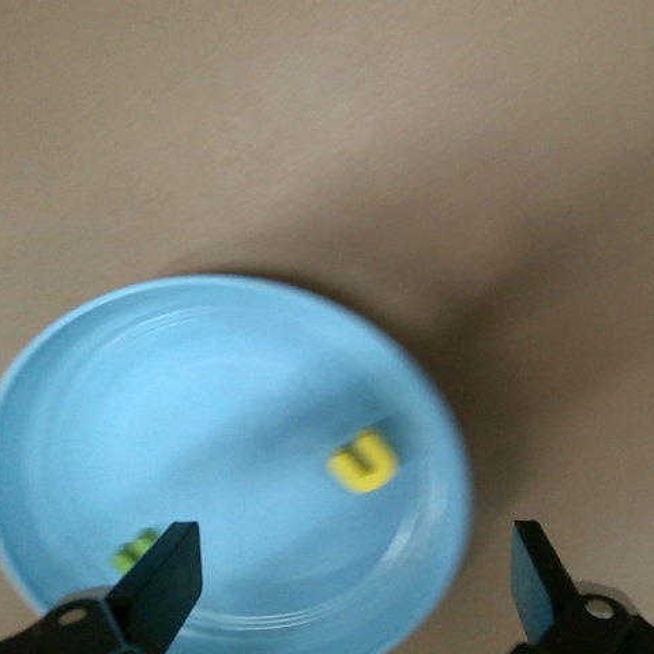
In the real world, how wide is the yellow arch letter (inches)? No need to be exact. Leave out the unit.
1
How far off is the yellow arch letter from whoever took this picture (inches)? No need to be exact. Leave out the unit.
9
Find the distance between the blue plate and the camera. Measure in inches. No need to be exact. Leave out the unit.
9
